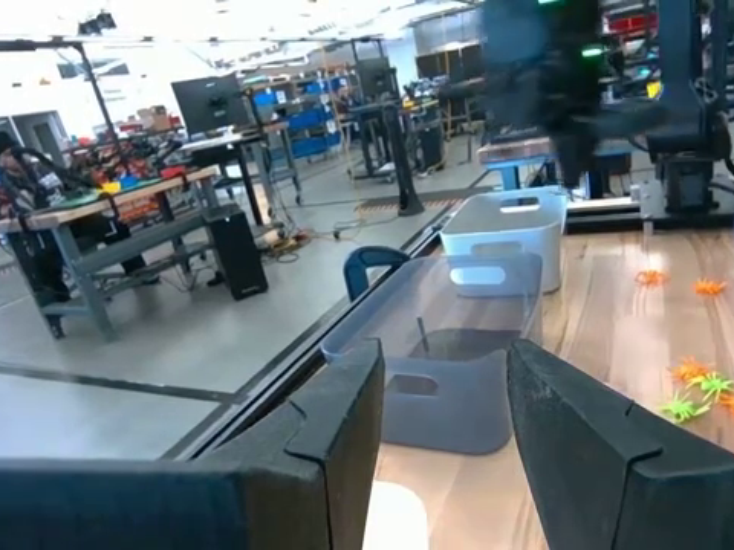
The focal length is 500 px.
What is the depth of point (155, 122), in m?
4.375
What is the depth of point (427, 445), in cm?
36.2
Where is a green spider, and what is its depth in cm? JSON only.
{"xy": [713, 382], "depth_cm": 36.7}
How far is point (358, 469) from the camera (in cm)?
7.7
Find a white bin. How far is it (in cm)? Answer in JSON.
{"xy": [505, 213], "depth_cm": 71.3}
